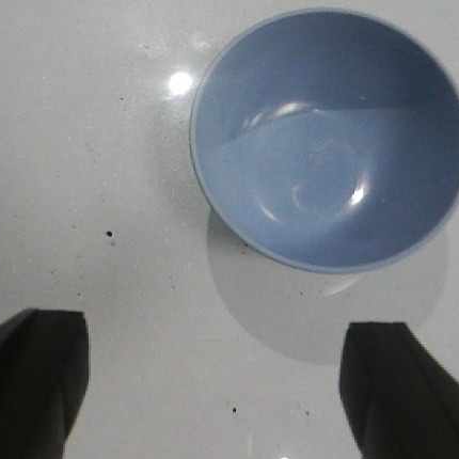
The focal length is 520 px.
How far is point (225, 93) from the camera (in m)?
0.283
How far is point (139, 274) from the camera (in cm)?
29.6
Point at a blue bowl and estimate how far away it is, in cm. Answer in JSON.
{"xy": [330, 132], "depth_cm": 31.1}
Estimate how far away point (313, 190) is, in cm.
30.4
